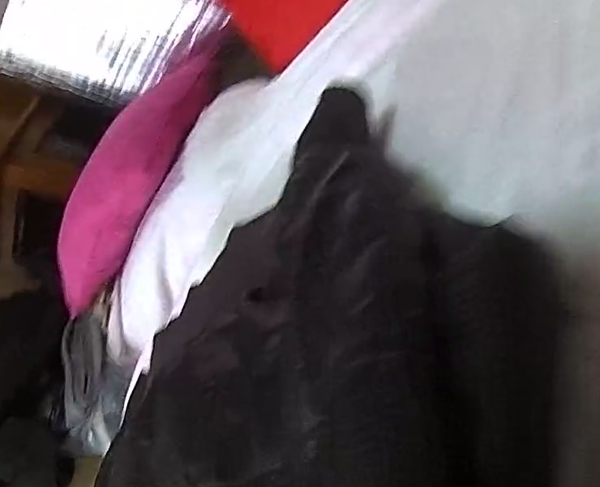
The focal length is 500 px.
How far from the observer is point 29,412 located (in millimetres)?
820

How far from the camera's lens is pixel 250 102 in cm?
65.3

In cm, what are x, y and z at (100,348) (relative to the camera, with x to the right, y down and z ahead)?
(-36.7, 16.9, 85.1)

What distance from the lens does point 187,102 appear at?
75.2 centimetres

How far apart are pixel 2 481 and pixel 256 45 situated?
0.823 m

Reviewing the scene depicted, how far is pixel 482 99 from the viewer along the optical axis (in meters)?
0.190

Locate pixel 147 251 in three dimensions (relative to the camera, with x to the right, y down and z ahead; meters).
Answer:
(-0.225, 0.002, 0.725)

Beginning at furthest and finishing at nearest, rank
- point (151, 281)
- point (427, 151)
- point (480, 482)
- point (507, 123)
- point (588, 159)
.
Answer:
point (151, 281) > point (427, 151) > point (507, 123) > point (588, 159) > point (480, 482)

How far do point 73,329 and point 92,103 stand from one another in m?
0.521

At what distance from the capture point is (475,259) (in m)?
0.125

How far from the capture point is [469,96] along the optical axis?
0.199m

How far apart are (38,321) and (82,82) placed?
523 mm

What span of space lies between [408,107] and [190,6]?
0.803 metres

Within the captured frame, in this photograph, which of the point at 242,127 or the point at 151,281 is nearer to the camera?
the point at 242,127

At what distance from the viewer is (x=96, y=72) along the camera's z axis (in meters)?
1.002

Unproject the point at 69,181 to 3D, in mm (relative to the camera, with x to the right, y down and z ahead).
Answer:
(-500, -163, 1011)

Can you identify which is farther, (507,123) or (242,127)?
(242,127)

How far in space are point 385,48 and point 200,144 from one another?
388 millimetres

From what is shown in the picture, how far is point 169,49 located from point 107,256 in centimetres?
47.0

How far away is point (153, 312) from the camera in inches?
29.37

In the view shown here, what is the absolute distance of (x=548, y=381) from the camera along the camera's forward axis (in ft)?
0.356

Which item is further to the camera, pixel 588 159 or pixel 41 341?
pixel 41 341

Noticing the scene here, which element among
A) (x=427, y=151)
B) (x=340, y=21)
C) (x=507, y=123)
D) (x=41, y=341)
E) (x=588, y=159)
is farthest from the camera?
(x=41, y=341)
